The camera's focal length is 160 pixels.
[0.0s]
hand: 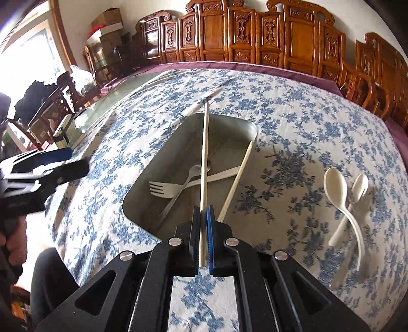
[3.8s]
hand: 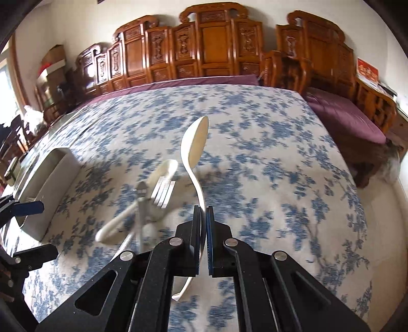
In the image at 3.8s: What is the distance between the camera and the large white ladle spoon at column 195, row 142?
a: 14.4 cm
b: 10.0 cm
a
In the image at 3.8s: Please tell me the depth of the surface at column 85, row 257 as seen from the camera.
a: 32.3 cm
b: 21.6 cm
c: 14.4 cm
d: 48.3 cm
c
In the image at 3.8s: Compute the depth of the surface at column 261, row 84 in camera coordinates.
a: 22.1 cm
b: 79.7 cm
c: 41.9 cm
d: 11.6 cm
b
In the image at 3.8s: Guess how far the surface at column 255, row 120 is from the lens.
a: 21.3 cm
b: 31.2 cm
b
